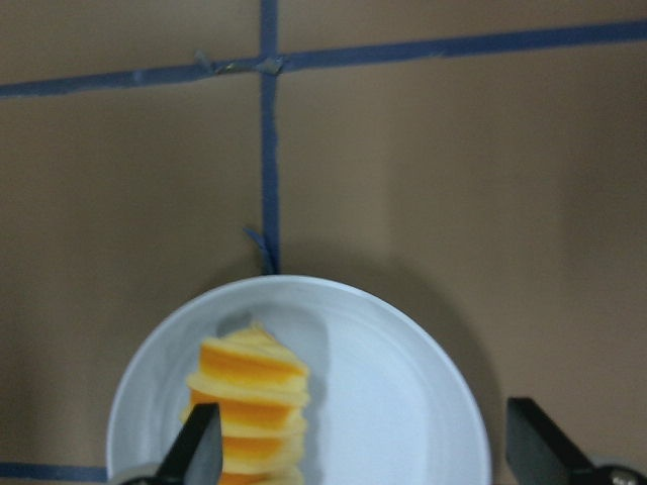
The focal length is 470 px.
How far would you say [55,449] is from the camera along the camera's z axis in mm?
293

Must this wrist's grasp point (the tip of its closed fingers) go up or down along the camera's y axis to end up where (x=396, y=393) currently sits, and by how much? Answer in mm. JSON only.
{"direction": "down", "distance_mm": 25}

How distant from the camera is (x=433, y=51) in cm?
24.9

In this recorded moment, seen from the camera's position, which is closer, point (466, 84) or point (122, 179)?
point (466, 84)

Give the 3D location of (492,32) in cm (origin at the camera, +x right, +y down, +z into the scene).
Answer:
(8.7, -10.9, 24.5)

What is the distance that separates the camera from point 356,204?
258 millimetres

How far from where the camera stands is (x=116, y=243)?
281 mm

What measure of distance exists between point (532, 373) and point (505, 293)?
4.4cm

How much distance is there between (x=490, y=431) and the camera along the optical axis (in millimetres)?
253

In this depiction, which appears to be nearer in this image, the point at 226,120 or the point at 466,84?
the point at 466,84

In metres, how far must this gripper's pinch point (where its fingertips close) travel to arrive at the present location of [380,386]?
0.103

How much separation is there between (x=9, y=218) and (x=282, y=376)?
0.201m

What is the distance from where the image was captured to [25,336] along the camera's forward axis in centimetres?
29.3

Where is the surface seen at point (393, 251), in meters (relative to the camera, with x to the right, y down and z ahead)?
(0.037, 0.005, 0.256)

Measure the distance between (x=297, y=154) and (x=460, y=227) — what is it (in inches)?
3.83

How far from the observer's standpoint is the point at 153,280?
0.279m

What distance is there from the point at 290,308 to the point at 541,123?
0.536 feet

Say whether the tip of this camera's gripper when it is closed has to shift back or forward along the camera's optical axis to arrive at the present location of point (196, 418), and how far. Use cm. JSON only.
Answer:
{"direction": "back", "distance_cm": 2.6}

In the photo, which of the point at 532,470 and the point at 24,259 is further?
the point at 24,259

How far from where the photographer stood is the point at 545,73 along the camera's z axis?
0.791 feet

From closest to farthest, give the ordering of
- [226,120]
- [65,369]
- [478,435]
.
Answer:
1. [478,435]
2. [226,120]
3. [65,369]

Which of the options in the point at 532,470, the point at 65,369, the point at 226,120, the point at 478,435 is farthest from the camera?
the point at 65,369

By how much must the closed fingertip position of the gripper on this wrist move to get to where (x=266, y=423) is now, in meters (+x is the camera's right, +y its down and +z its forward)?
(-0.041, 0.032, 0.072)

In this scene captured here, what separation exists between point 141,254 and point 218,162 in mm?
72

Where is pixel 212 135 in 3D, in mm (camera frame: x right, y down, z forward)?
(-65, -61, 270)

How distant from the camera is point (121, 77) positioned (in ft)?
0.909

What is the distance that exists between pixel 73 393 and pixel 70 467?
4.7 centimetres
